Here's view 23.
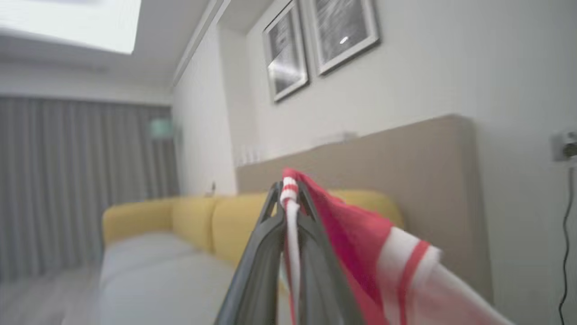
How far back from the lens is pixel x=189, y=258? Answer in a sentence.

The range from the camera to pixel x=189, y=258 is 4.1 feet.

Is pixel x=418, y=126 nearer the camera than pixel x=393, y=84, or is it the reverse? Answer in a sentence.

Between pixel x=418, y=126 and pixel x=393, y=84, the one closer to the camera is pixel x=418, y=126.

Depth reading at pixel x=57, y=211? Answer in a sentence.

Pixel x=57, y=211 sits 7.9 feet from the camera.

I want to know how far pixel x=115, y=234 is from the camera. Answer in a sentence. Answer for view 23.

The depth of pixel x=115, y=234 is 6.9 feet.

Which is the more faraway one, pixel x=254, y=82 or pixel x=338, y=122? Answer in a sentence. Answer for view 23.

Between pixel x=338, y=122 and pixel x=254, y=82, the one that lies farther from the camera is pixel x=254, y=82.

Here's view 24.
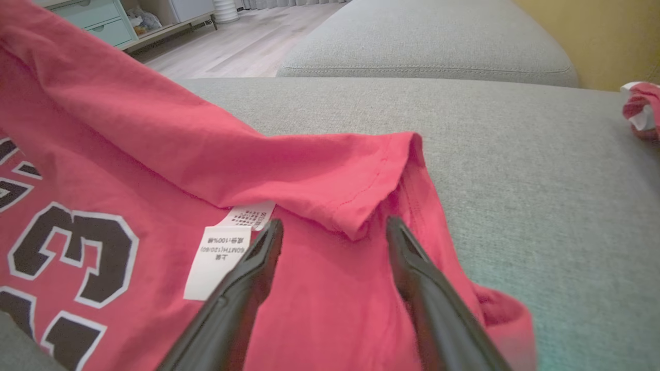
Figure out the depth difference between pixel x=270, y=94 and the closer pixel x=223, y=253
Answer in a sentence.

Pixel x=270, y=94 sits deeper in the scene than pixel x=223, y=253, by 0.5 feet.

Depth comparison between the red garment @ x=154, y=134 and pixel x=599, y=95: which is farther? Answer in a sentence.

In terms of distance to the camera, between the red garment @ x=154, y=134 and pixel x=599, y=95 the larger belongs to pixel x=599, y=95.

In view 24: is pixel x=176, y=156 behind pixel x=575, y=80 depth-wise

Nope

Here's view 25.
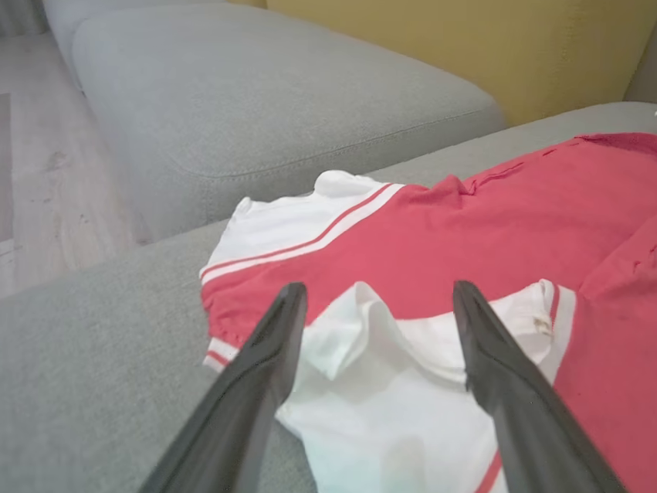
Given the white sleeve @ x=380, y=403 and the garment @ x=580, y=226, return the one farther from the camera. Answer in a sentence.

For the white sleeve @ x=380, y=403 versus the garment @ x=580, y=226, the deeper object is the garment.

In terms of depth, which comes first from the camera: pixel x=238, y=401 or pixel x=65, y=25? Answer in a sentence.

Comparing how far pixel x=238, y=401 and pixel x=65, y=25 are from the camera, the nearer is pixel x=238, y=401.

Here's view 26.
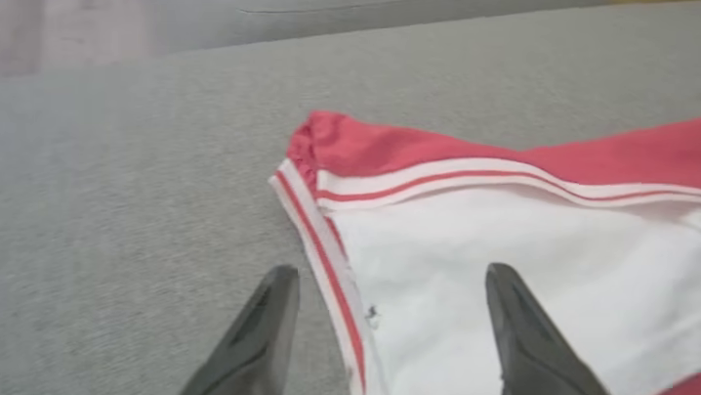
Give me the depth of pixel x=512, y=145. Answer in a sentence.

The distance from the camera to pixel x=512, y=145 comes out to 0.8 feet.

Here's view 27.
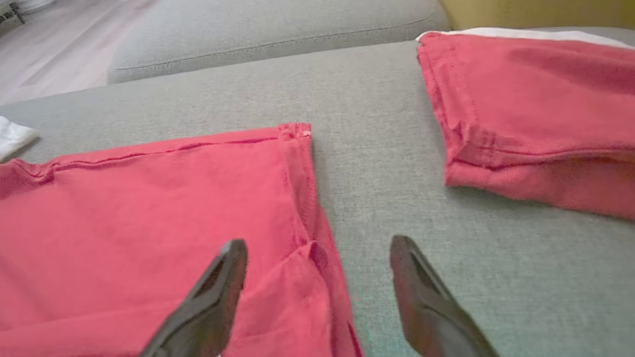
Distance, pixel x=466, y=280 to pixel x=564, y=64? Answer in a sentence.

A string stretched from pixel x=466, y=280 to pixel x=564, y=64 would measure 0.5 feet.

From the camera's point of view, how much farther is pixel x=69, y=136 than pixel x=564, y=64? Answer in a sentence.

Along the viewing axis, pixel x=69, y=136 lies beyond pixel x=564, y=64 by 0.3 feet.

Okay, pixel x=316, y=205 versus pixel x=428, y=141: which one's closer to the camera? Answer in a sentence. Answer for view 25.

Comparing pixel x=316, y=205 and pixel x=428, y=141, the smaller distance from the camera belongs to pixel x=316, y=205.

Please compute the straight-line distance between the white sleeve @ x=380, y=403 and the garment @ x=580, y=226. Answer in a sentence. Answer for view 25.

From the white sleeve @ x=380, y=403 to the garment @ x=580, y=226 it is 0.6 feet.

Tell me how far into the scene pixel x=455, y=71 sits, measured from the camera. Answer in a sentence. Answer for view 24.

The picture puts pixel x=455, y=71 at a depth of 1.3 feet.

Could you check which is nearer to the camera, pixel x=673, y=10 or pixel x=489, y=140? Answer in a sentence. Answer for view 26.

Between pixel x=673, y=10 and pixel x=489, y=140, the one that comes first in depth is pixel x=489, y=140.

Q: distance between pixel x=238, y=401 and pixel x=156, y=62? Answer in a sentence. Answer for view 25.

The segment joining pixel x=238, y=401 and pixel x=156, y=62 has a length of 2.5 feet.

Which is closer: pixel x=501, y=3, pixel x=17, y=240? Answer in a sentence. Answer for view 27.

Of the two, pixel x=501, y=3 and pixel x=17, y=240, the one nearest the camera is pixel x=17, y=240.

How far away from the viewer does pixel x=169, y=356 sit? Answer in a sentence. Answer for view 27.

The depth of pixel x=169, y=356 is 0.2 feet.

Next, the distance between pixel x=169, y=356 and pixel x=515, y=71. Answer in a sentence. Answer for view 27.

Measured point to point, pixel x=169, y=356 and pixel x=515, y=71 are 0.7 feet apart.

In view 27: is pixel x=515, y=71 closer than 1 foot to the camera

Yep

